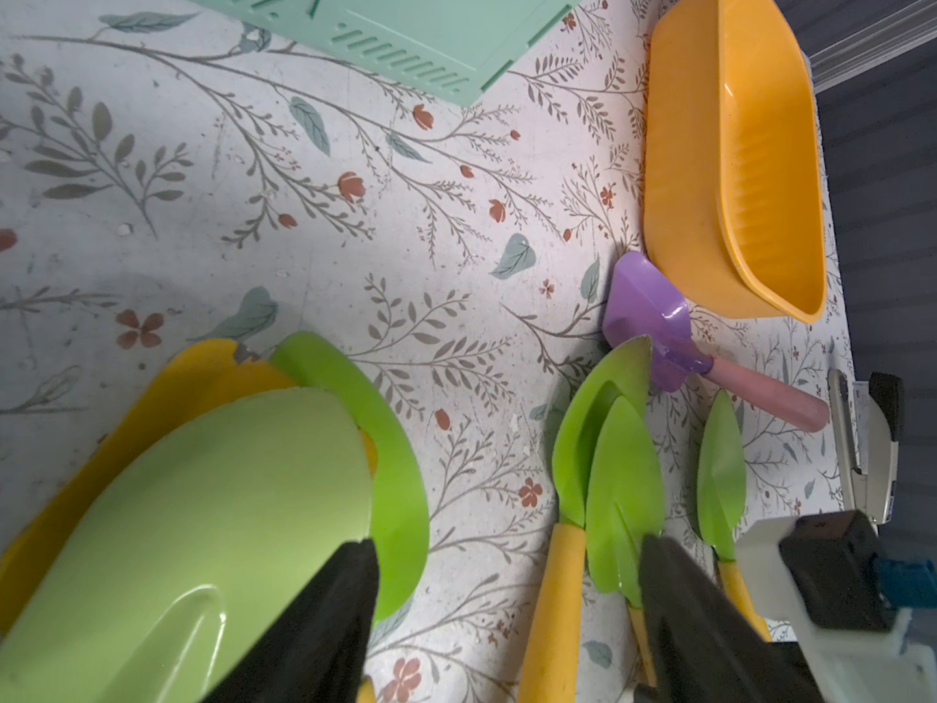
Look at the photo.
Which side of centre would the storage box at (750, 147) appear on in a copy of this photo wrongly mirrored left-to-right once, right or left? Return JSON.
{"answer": "left"}

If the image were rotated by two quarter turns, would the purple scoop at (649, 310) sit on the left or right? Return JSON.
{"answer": "left"}

